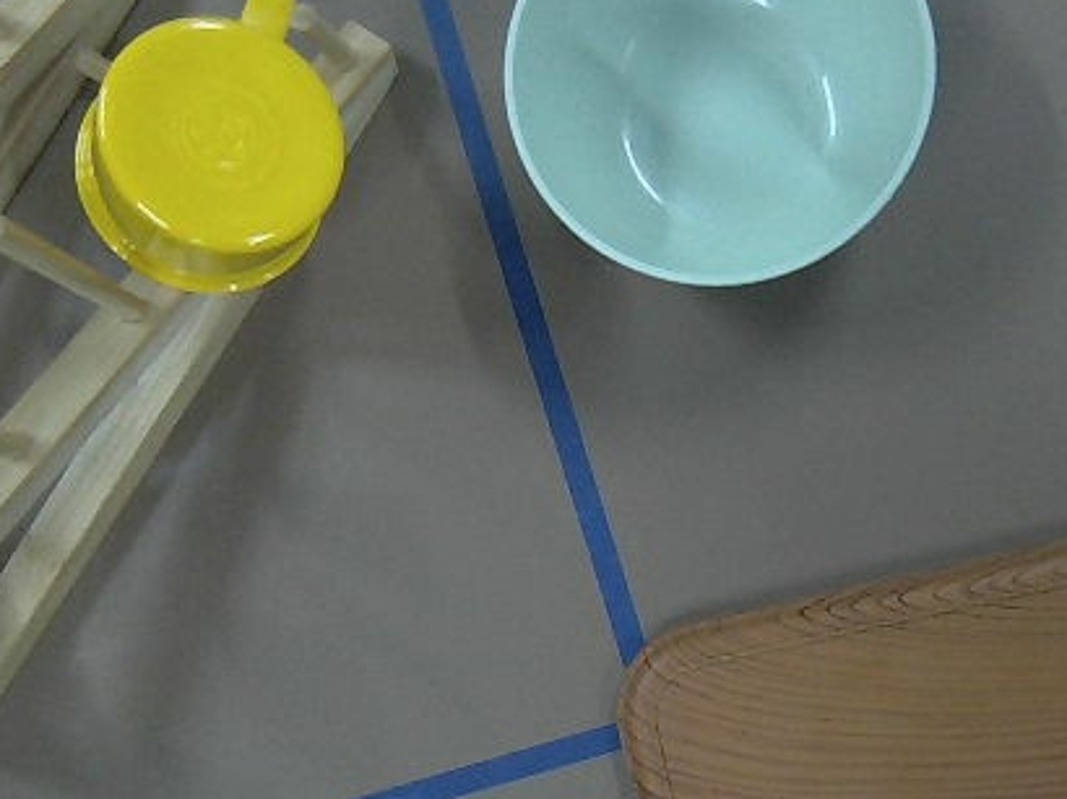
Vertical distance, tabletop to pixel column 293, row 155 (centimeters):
10.1
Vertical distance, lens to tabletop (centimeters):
43.0
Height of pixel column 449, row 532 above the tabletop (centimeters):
0.0
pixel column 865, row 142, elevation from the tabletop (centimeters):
2.8
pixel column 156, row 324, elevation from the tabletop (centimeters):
5.1
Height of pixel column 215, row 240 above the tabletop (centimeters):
10.5
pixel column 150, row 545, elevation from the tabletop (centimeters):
0.0
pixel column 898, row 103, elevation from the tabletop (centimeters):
4.2
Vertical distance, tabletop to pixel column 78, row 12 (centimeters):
2.9
